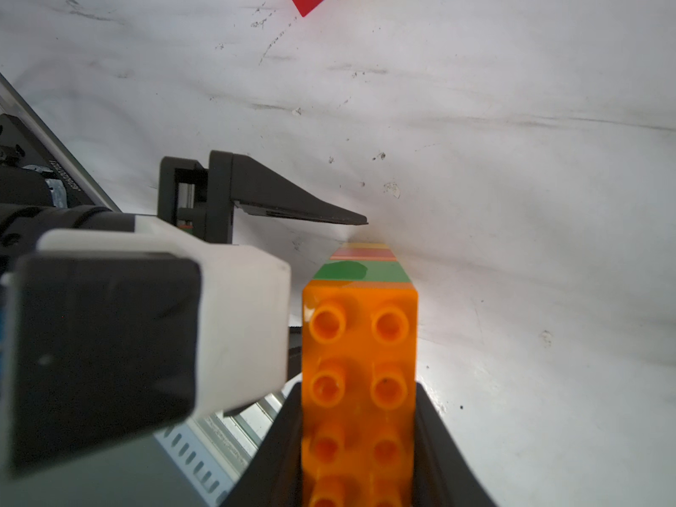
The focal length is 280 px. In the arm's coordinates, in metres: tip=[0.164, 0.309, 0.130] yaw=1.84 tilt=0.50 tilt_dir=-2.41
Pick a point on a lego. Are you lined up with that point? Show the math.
Lego: pixel (360, 333)
Spot straight below the gripper: (358, 404)
Offset right in the image ≈ 0.005 m
Offset up in the image ≈ 0.029 m
Image right, in the arm's axes = (cos(yaw), sin(yaw)) = (cos(1.84), sin(1.84)) = (-0.266, 0.964)
Image up, in the arm's axes = (-sin(yaw), cos(yaw)) = (-0.964, -0.266)
Move = offset right · image right + offset up · image up = 0.005 · (-0.266, 0.964) + 0.029 · (-0.964, -0.266) = (-0.029, -0.003) m
Goal = tip + move = (0.164, 0.309) + (-0.029, -0.003) = (0.135, 0.306) m
Length of the move = √((-0.029)² + (-0.003)²) = 0.029 m
Lined up (within 0.02 m)? 0.029 ≥ 0.02, so no
